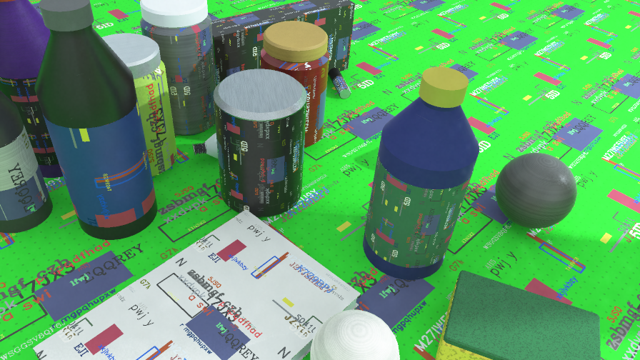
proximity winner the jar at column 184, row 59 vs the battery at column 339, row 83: The jar.
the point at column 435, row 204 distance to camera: 14.5 inches.
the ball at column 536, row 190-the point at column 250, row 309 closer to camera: The point at column 250, row 309.
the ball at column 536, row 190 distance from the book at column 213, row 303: 10.7 inches.
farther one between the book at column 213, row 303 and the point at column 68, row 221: The point at column 68, row 221.
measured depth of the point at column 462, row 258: 17.4 inches.
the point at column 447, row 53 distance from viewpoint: 28.7 inches.
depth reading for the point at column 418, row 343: 14.9 inches.
